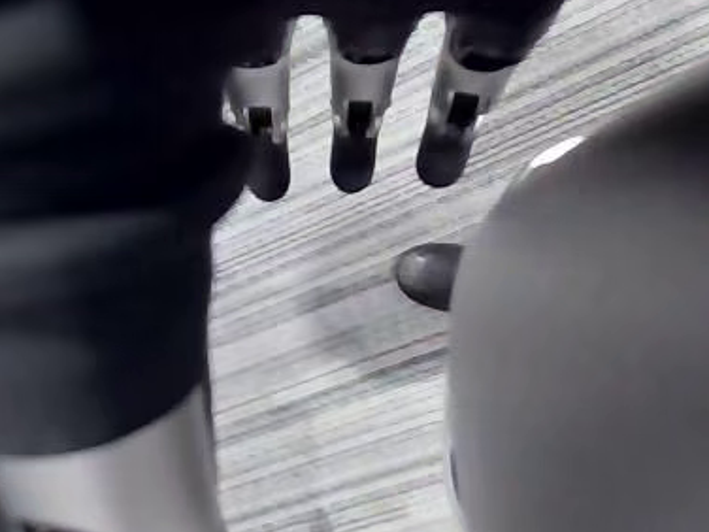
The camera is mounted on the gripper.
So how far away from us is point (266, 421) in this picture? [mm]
592 mm, roughly.
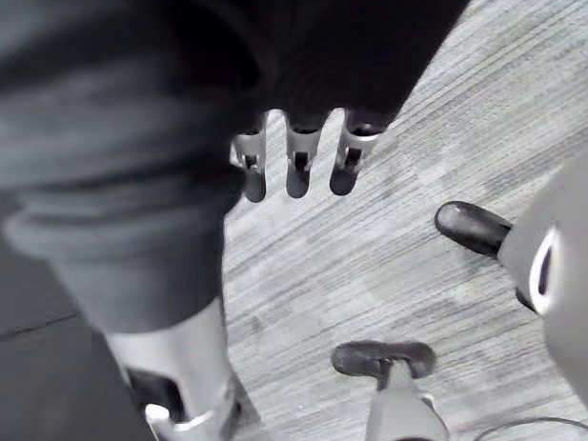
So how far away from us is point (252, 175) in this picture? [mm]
153 mm, roughly.
